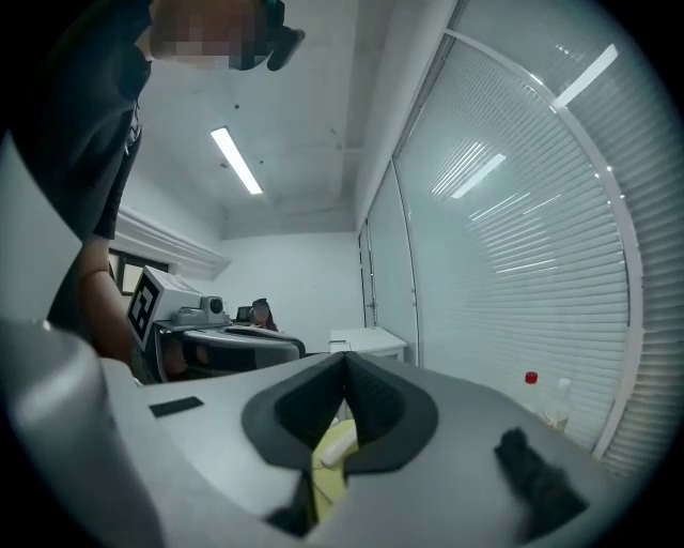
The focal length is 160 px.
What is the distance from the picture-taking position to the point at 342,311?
3.12 m

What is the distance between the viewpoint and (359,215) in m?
2.91

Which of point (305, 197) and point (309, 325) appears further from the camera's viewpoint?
point (305, 197)

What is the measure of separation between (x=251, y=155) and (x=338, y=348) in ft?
9.94

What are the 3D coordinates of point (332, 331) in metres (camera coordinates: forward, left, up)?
(1.856, 0.133, -0.695)

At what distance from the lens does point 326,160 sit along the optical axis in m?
2.46

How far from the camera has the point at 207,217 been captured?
265.4 cm

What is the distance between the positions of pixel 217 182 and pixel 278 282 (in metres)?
2.29

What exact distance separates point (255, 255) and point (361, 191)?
243.6 centimetres

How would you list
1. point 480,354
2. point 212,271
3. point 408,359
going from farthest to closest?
point 212,271 → point 408,359 → point 480,354

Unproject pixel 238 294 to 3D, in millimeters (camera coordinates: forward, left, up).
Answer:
(2956, 2161, -449)

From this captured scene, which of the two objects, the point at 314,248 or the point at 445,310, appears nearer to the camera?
the point at 445,310

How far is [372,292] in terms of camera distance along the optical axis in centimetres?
229.2

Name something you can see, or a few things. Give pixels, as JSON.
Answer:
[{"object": "handset", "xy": [335, 446]}]

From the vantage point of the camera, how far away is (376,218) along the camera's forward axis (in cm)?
197.4

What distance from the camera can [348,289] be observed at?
3.19m

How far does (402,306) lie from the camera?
4.379 feet

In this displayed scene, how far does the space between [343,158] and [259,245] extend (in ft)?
7.77
